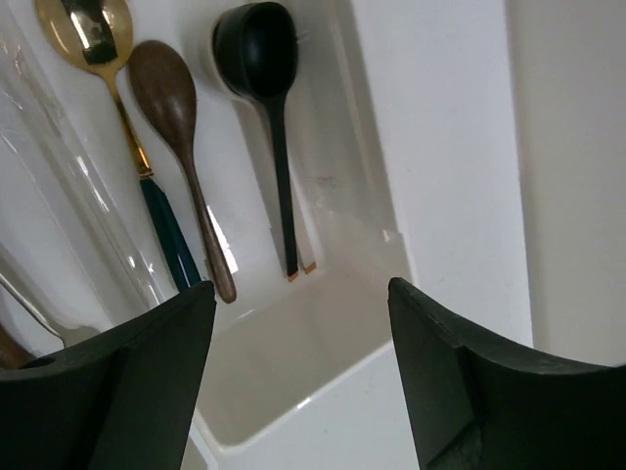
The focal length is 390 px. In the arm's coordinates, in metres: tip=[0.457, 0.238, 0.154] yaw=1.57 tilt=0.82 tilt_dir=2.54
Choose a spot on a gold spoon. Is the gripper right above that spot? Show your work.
Gold spoon: at (88, 28)
Spot straight below the gripper: (212, 234)
Offset right in the image ≈ -0.056 m
Offset up in the image ≈ 0.110 m
Image right, in the arm's axes = (cos(yaw), sin(yaw)) = (cos(1.57), sin(1.57)) = (0.001, 1.000)
Image up, in the arm's axes = (-sin(yaw), cos(yaw)) = (-1.000, 0.001)
Move = offset right × image right + offset up × image up = -0.056 × (0.001, 1.000) + 0.110 × (-1.000, 0.001) = (-0.110, -0.056) m
Target = tip + move = (0.457, 0.238) + (-0.110, -0.056) = (0.347, 0.182) m
Length of the move = √((-0.110)² + (-0.056)²) = 0.123 m
Lined up (within 0.02 m)? 0.123 ≥ 0.02, so no
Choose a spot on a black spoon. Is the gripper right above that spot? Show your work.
Black spoon: at (259, 59)
Spot straight below the gripper: (212, 234)
Offset right in the image ≈ 0.019 m
Offset up in the image ≈ 0.097 m
Image right, in the arm's axes = (cos(yaw), sin(yaw)) = (cos(1.57), sin(1.57)) = (0.001, 1.000)
Image up, in the arm's axes = (-sin(yaw), cos(yaw)) = (-1.000, 0.001)
Move = offset right × image right + offset up × image up = 0.019 × (0.001, 1.000) + 0.097 × (-1.000, 0.001) = (-0.097, 0.019) m
Target = tip + move = (0.457, 0.238) + (-0.097, 0.019) = (0.360, 0.257) m
Length of the move = √((-0.097)² + 0.019²) = 0.099 m
Lined up (within 0.02 m)? 0.099 ≥ 0.02, so no
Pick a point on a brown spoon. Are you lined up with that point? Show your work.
Brown spoon: at (162, 87)
Spot straight below the gripper: (212, 234)
Offset right in the image ≈ -0.025 m
Offset up in the image ≈ 0.084 m
Image right, in the arm's axes = (cos(yaw), sin(yaw)) = (cos(1.57), sin(1.57)) = (0.001, 1.000)
Image up, in the arm's axes = (-sin(yaw), cos(yaw)) = (-1.000, 0.001)
Move = offset right × image right + offset up × image up = -0.025 × (0.001, 1.000) + 0.084 × (-1.000, 0.001) = (-0.084, -0.025) m
Target = tip + move = (0.457, 0.238) + (-0.084, -0.025) = (0.373, 0.213) m
Length of the move = √((-0.084)² + (-0.025)²) = 0.088 m
Lined up (within 0.02 m)? 0.088 ≥ 0.02, so no
